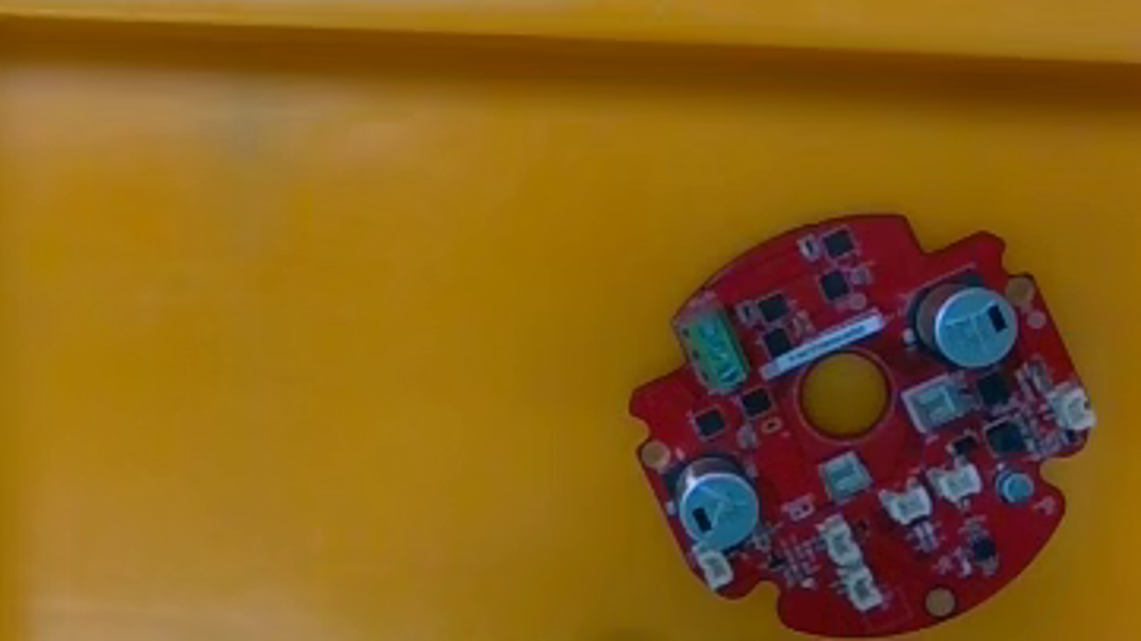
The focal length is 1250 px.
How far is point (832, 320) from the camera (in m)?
0.264
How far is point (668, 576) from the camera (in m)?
0.284
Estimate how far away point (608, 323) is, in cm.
27.1
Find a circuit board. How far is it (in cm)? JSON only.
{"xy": [952, 491], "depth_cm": 26.2}
